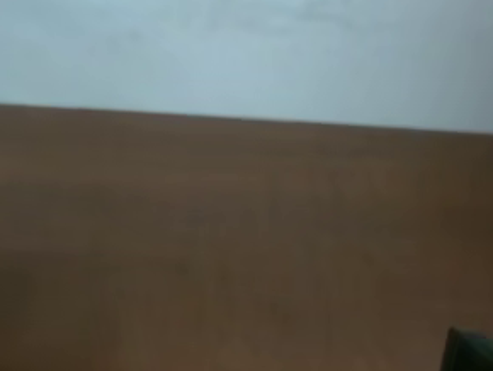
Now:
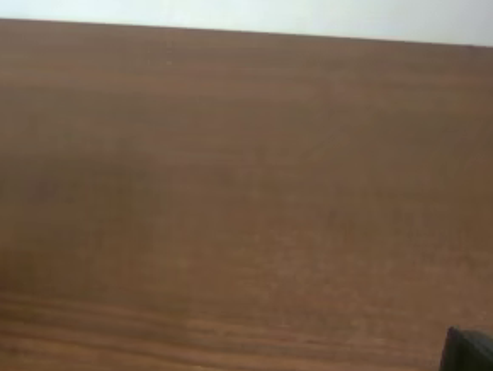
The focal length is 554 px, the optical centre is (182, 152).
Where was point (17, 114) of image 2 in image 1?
[0, 209]
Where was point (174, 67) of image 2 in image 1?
[141, 156]
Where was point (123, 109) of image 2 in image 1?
[95, 202]
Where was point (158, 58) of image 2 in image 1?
[127, 147]
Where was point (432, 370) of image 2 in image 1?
out of view
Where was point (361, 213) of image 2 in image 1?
[302, 304]
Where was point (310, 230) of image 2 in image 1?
[258, 322]
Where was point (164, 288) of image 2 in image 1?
out of view
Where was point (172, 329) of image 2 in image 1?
out of view
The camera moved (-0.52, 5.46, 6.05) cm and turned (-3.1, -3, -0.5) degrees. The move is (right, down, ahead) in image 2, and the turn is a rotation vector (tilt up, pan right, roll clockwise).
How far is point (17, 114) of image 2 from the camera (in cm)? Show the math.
In image 1: (0, 209)
Lens distortion: small
Without the rotation = (0, 209) rotated by (3.1, 3, 0.5) degrees = (32, 177)
Parallax in y = 177 - 114 = 63 px
Pixels from centre = 177 - 152 = 25 px
Depth = (focal length * move down - pixels from centre * move ahead) / parallax = (554 * 5.46 - 25 * 6.05) / 63 = (3024.84 - 151.25) / 63 = 2873.59 / 63 = 45.6 cm
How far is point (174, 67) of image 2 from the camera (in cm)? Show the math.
In image 1: (141, 156)
Lens distortion: small
Without the rotation = (141, 156) rotated by (3.1, 3, 0.5) degrees = (170, 126)
Parallax in y = 126 - 67 = 59 px
Pixels from centre = 126 - 152 = -26 px
Depth = (focal length * move down - pixels from centre * move ahead) / parallax = (554 * 5.46 - (-26) * 6.05) / 59 = (3024.84 - (-157.3)) / 59 = 3182.14 / 59 = 53.9 cm
